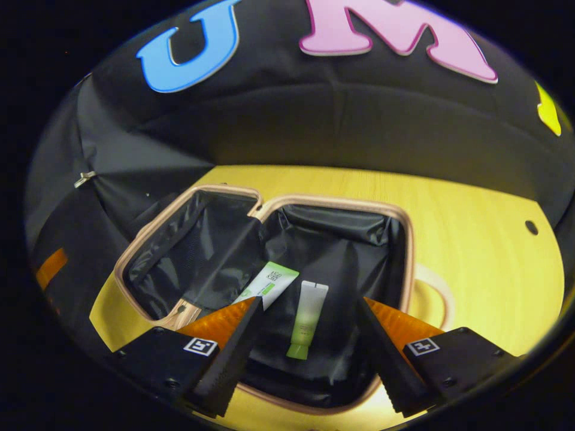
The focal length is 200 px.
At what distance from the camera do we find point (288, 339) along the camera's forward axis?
0.647ft

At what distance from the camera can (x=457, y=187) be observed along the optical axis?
34.6 cm

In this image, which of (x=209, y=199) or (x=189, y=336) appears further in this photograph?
(x=209, y=199)

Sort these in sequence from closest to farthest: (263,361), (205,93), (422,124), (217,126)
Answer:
(263,361) → (422,124) → (205,93) → (217,126)

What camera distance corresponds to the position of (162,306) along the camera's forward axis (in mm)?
217

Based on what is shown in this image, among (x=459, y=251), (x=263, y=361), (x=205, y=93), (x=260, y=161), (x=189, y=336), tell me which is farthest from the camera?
(x=260, y=161)

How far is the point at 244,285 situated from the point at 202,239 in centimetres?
12.0

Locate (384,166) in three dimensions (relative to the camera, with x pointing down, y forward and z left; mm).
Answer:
(-133, 399, -225)

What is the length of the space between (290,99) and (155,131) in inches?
18.20

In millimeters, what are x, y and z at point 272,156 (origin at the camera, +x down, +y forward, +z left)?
(-177, 489, 41)

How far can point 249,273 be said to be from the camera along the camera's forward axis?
261mm

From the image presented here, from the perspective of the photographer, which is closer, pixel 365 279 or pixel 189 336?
pixel 189 336

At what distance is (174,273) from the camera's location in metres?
0.263

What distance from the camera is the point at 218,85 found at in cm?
30.6

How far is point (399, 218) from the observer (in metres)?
0.232

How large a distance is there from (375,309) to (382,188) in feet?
1.169

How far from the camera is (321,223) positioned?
296 millimetres

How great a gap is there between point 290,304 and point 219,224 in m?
0.187

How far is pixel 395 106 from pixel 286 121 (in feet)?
0.747

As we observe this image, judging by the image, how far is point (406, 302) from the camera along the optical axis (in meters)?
0.145

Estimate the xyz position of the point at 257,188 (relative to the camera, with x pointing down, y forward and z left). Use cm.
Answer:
(-7.6, 47.4, 7.5)

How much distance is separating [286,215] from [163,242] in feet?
0.792

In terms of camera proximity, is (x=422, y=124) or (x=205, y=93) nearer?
(x=422, y=124)
